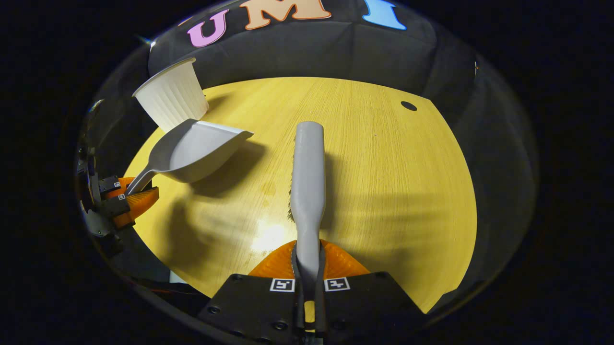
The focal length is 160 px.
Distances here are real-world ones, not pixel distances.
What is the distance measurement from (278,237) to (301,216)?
0.247ft

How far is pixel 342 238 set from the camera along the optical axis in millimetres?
162

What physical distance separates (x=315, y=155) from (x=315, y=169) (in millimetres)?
17

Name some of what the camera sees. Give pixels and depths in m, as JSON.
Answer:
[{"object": "grey broom", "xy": [308, 182], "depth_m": 0.126}]

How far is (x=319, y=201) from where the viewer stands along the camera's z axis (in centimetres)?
12.0

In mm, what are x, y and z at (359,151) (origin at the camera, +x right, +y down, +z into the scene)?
(78, -44, 224)

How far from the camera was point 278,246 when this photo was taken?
0.521 feet

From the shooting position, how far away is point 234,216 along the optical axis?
0.596 ft

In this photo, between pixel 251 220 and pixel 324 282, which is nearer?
pixel 324 282

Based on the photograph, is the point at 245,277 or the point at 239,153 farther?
the point at 239,153

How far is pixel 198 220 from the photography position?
0.179 meters

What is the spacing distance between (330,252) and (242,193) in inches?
5.84

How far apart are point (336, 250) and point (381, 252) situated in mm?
85

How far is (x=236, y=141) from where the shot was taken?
0.607 feet

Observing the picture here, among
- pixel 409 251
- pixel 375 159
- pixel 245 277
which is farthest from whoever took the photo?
pixel 375 159

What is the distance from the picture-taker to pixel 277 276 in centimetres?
7.6

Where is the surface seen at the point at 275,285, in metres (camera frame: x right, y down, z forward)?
(-0.017, 0.067, 0.062)

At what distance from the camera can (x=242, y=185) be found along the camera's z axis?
0.205 meters
